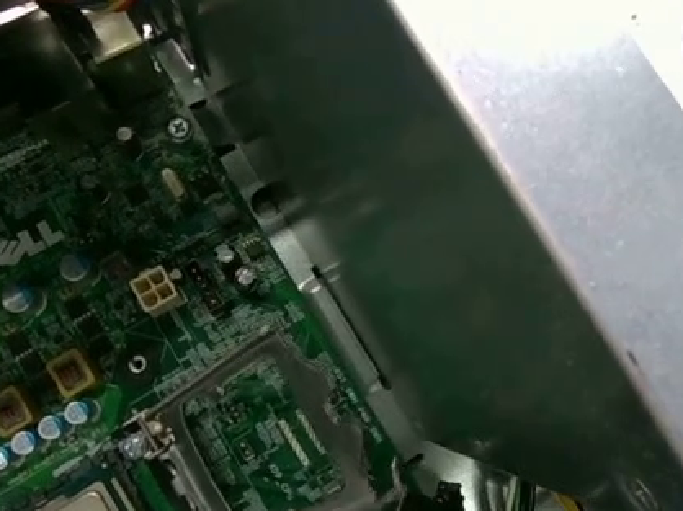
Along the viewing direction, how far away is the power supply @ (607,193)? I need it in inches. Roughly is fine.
2
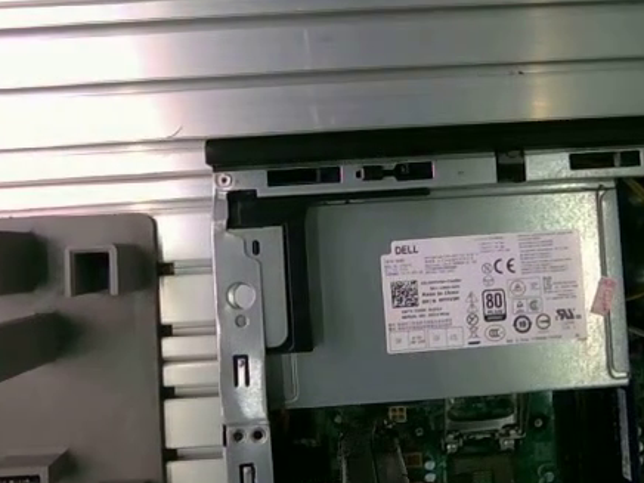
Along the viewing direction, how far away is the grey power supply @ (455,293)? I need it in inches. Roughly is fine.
9
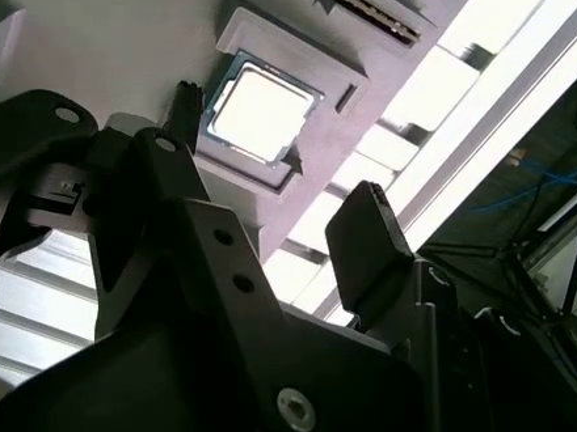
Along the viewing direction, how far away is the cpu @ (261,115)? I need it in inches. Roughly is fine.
8
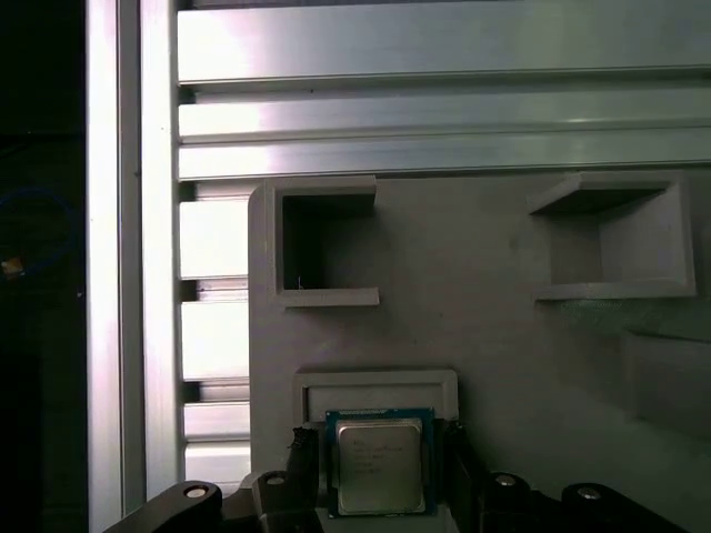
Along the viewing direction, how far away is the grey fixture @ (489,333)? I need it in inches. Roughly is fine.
7
